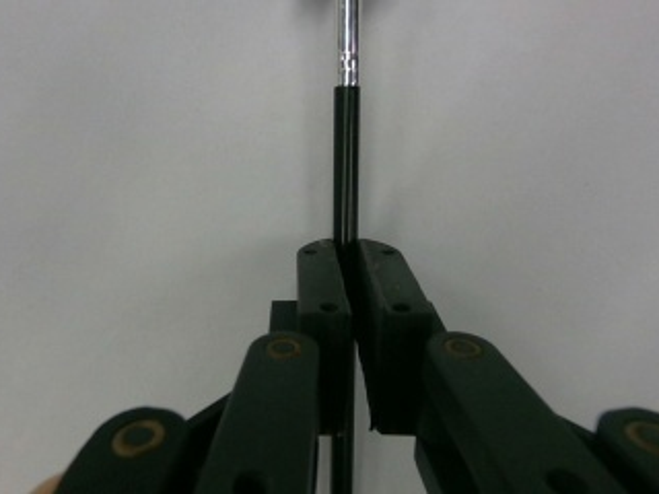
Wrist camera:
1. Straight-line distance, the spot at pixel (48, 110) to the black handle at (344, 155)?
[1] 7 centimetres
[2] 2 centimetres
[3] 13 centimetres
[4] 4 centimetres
1
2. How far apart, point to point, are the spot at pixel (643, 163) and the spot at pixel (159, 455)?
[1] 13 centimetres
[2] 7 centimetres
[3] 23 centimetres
1
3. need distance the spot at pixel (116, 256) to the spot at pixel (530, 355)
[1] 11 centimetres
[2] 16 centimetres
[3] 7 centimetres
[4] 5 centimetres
1
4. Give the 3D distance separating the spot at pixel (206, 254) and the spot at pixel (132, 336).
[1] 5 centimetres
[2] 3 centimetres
2
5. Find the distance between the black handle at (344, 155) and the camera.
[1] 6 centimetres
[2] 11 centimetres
2
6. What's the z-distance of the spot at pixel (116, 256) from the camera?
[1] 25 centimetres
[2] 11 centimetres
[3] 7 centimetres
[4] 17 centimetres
2
